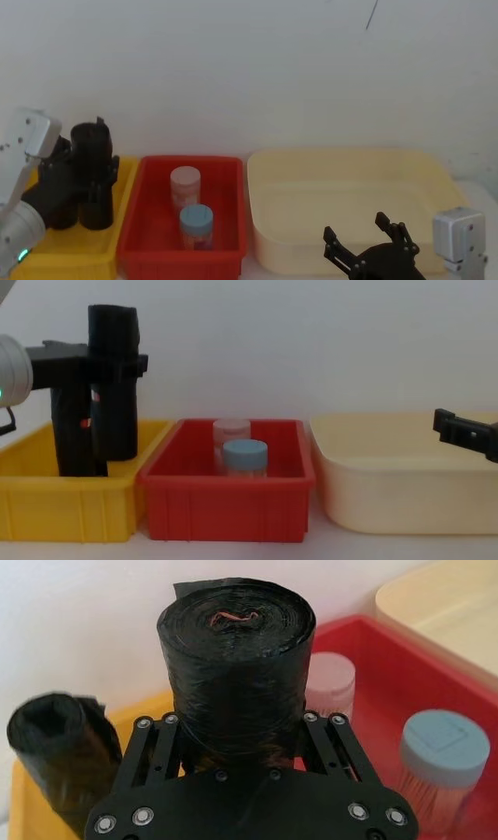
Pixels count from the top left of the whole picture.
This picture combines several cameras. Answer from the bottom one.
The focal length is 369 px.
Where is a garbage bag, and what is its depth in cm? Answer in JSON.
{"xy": [236, 657], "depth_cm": 11.2}
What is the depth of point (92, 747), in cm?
19.5
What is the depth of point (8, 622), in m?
0.255
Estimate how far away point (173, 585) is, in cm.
31.0
